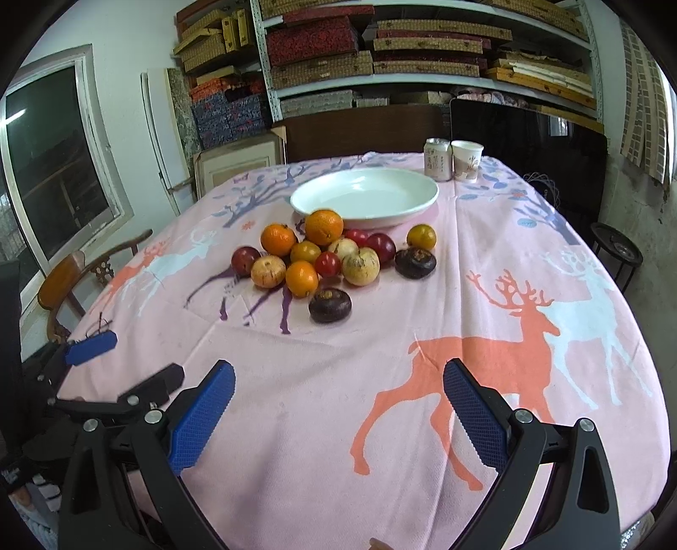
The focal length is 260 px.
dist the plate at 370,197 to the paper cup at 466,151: 23.7 cm
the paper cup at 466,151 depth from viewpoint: 44.0 cm
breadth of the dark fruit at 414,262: 4.7 cm
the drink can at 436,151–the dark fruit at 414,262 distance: 34.8 cm
